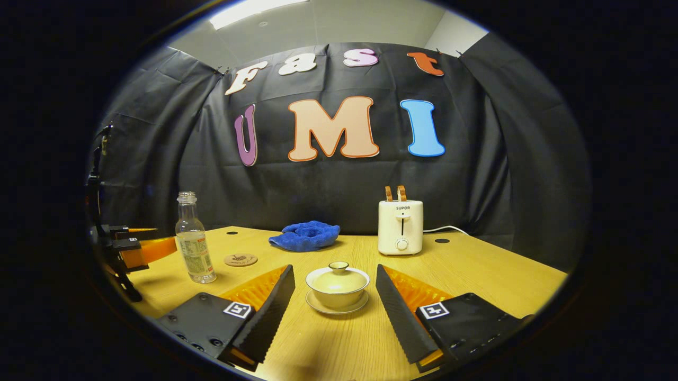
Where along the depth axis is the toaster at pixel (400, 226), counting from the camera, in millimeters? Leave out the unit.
454

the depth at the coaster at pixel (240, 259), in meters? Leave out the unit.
0.365

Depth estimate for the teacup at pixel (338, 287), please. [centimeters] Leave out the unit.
19.9

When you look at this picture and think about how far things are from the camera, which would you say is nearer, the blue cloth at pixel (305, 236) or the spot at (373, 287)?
spot at (373, 287)

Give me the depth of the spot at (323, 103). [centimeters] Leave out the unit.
69.5

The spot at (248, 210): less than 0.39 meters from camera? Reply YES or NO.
NO

